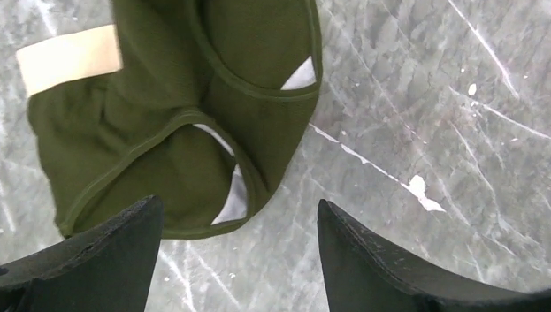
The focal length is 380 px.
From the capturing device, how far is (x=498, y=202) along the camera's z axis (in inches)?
11.08

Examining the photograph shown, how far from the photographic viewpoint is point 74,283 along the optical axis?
0.075 metres

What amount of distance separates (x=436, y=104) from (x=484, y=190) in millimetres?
71

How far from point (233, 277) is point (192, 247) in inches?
1.51

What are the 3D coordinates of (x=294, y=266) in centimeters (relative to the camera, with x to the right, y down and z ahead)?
(1.3, 8.2, 28.2)

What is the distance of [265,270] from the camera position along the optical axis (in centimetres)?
28.2

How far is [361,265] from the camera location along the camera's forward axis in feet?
0.295

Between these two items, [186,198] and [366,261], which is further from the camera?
[186,198]

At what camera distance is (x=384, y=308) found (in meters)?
0.074

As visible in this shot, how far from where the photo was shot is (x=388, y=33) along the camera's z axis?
0.283 meters

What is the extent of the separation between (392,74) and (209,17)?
0.461ft

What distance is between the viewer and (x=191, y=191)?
0.272 m

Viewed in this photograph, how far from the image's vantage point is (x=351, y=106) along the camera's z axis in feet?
0.929

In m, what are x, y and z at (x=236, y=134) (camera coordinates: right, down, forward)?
(-0.029, -0.015, 0.278)

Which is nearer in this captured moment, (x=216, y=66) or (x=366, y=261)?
(x=366, y=261)

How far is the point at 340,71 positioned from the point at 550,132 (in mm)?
155

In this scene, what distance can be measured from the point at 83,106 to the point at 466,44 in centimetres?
28.0

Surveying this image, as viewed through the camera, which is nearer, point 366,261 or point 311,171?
point 366,261

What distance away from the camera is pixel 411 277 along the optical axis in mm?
76

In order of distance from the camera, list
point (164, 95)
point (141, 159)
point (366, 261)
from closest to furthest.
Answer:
point (366, 261) < point (164, 95) < point (141, 159)

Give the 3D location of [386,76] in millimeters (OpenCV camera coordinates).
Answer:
(80, -58, 283)

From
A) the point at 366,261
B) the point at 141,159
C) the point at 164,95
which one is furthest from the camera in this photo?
the point at 141,159

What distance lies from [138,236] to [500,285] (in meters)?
0.271
